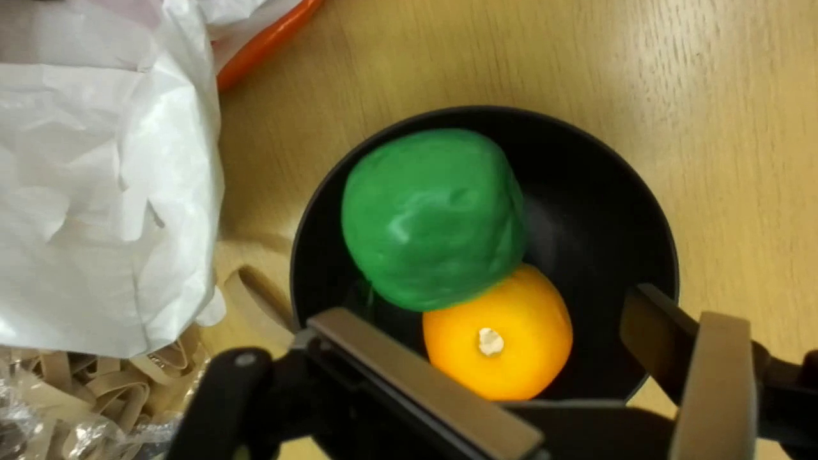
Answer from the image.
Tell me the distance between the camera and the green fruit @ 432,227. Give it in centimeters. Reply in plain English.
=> Roughly 17.4 cm from the viewpoint.
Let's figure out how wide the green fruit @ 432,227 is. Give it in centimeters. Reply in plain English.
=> Looks like 7.4 cm.
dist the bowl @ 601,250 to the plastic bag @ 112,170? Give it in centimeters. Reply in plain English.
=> I get 24.1 cm.
